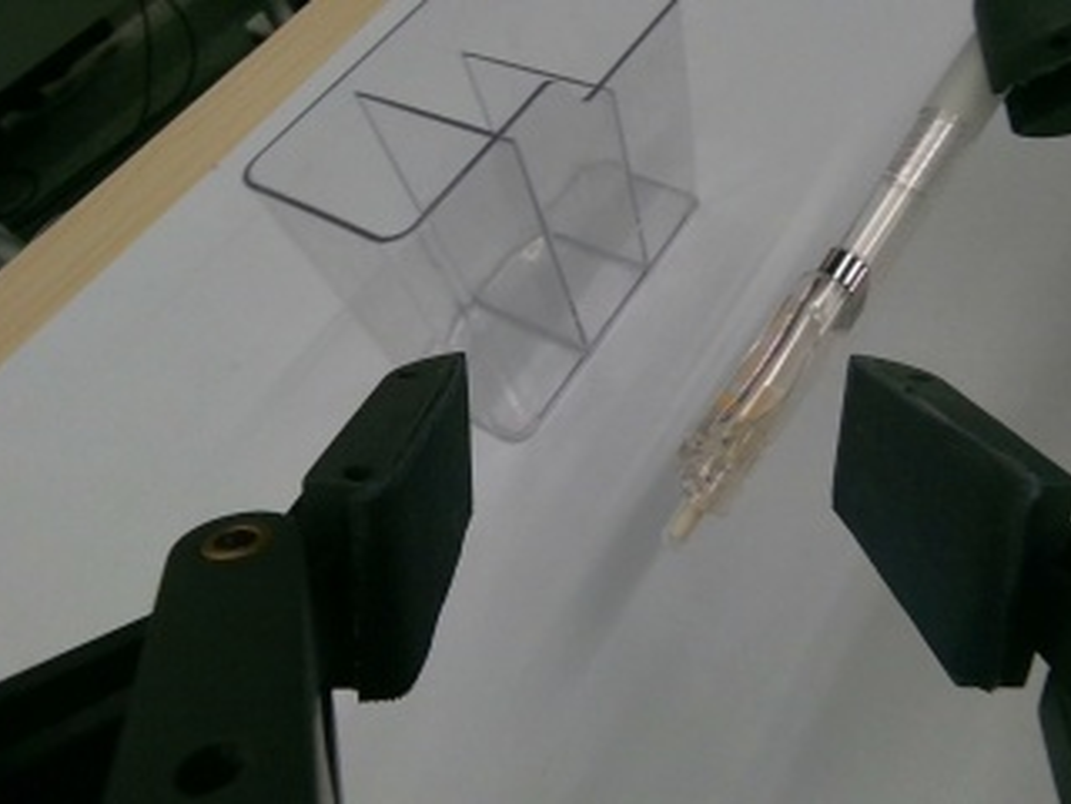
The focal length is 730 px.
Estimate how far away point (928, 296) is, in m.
0.25
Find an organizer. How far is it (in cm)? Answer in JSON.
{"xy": [473, 182], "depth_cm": 17.5}
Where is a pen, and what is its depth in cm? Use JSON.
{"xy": [721, 450], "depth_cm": 14.1}
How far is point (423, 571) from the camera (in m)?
0.08
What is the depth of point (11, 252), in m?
1.37
